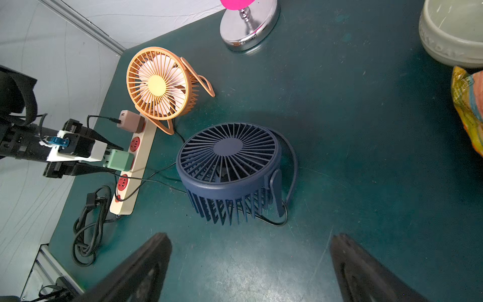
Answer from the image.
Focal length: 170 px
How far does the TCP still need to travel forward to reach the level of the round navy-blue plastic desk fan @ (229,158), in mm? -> 110
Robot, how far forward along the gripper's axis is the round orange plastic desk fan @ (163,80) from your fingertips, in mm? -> 303
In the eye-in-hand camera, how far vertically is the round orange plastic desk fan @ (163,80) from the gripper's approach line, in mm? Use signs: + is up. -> 49
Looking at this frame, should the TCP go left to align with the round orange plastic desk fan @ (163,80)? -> yes
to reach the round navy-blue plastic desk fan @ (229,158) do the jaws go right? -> no
